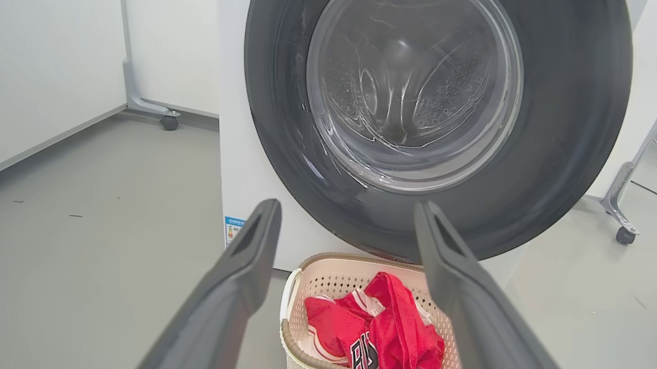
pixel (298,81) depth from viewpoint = 54.9 cm.
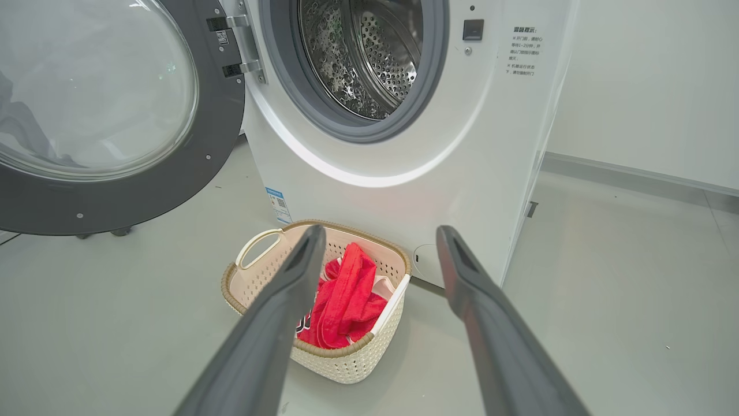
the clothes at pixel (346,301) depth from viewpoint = 44.4 cm.
